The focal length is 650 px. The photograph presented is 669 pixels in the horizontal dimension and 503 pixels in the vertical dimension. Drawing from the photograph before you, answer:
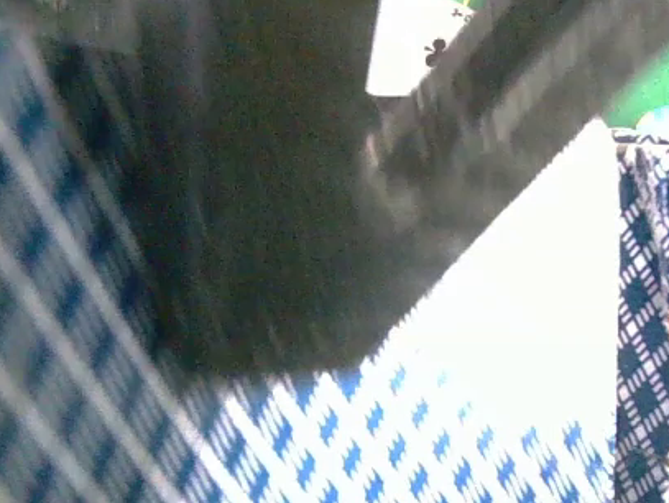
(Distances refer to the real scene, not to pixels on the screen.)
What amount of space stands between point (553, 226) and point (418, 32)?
0.28 m

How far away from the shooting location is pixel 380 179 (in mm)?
42

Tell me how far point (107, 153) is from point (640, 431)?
4.6cm

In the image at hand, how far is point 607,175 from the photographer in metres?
0.05

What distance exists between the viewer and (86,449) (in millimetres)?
40

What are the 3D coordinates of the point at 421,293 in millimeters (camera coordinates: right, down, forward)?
(6, 3, 45)

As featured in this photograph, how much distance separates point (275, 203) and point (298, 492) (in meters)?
0.02

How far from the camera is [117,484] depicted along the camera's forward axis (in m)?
0.04

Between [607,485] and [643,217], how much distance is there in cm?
2.3

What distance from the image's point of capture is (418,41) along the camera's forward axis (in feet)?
1.01

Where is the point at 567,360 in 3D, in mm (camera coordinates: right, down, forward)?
(19, 9, 50)

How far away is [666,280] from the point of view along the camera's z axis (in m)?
0.05

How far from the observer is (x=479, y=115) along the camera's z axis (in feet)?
0.14

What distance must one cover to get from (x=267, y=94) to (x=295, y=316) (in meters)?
0.02

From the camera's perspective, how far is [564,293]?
0.05 metres

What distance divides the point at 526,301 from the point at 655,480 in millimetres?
20

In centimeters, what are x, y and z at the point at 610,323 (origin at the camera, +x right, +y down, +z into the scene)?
(2.3, 0.6, 5.0)

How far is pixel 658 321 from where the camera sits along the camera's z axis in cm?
5.0
